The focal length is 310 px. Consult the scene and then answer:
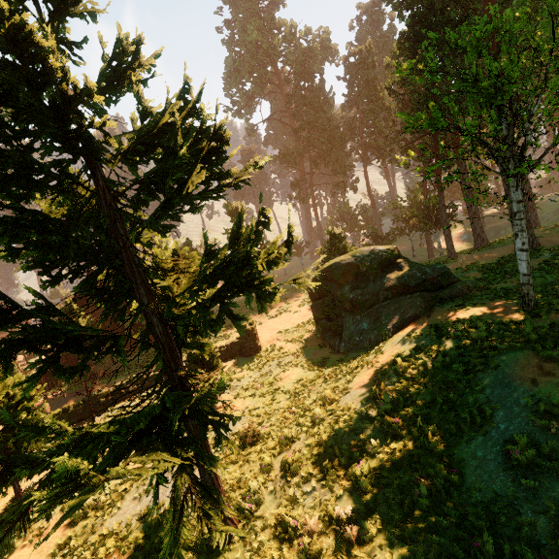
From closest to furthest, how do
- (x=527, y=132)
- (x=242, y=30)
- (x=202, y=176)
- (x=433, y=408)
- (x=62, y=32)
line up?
(x=202, y=176)
(x=62, y=32)
(x=433, y=408)
(x=527, y=132)
(x=242, y=30)

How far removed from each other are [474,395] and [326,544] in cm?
555

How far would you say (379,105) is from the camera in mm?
43142

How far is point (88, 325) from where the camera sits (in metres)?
22.3

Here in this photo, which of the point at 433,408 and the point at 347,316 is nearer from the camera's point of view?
the point at 433,408

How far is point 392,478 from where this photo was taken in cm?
798

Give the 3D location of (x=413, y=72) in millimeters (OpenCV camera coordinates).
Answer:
(11513, -17749, 26115)

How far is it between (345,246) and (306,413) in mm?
12954

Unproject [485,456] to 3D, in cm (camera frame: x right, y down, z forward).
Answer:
(483, 415, 729)

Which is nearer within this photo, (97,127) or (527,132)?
(97,127)

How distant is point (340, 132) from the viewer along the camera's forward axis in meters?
42.6

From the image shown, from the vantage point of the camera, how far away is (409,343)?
42.2 feet

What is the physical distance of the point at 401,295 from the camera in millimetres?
15481

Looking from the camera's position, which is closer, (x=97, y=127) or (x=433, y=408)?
(x=97, y=127)

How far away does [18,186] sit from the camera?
221 inches

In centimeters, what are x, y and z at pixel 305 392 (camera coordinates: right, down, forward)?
(115, 504, 1396)

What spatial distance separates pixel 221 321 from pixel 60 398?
2163 cm

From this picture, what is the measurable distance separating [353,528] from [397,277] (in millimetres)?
11049

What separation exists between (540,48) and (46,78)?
483 inches

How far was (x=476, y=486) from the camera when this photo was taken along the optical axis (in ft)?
22.5

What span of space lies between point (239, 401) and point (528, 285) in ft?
42.4

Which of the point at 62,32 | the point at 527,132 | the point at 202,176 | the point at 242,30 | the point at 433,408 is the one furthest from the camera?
the point at 242,30

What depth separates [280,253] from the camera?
606 cm
